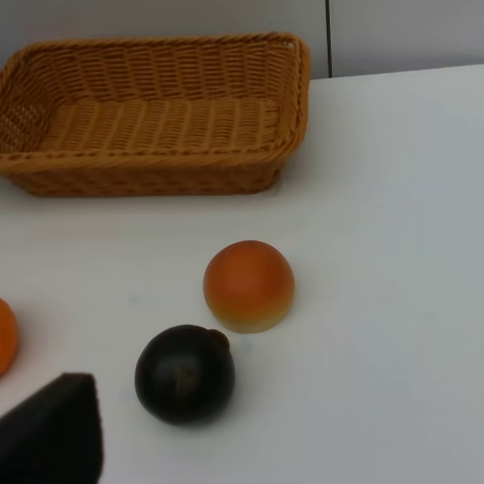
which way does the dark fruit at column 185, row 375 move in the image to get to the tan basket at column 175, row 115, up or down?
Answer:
up
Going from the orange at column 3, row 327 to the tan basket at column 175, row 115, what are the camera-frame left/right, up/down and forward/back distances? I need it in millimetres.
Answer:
right 65 millimetres; up 191 millimetres; forward 230 millimetres
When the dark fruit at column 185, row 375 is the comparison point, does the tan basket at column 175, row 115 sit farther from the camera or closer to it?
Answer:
farther
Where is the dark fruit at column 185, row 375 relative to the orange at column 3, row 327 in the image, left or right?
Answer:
right
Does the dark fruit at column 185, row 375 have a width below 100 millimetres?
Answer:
yes
